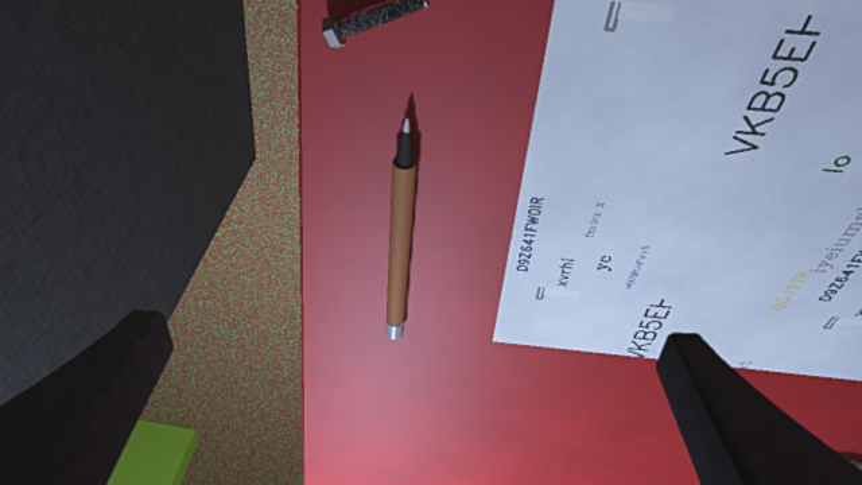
Question: With respect to the gripper, is the bolt located on the left or on the right? Reply in plain English.
Answer: Relative to the end effector, the bolt falls on the left.

Question: hand lined up w/ the spot at pixel x=381, y=65 to within 4 centimetres?
Answer: yes

Question: Where's the pen located at x=400, y=232 relative to the claw, left or right? Reply in plain English.
Answer: Aligning the TCP with the pen located at x=400, y=232 requires a shift to the left.

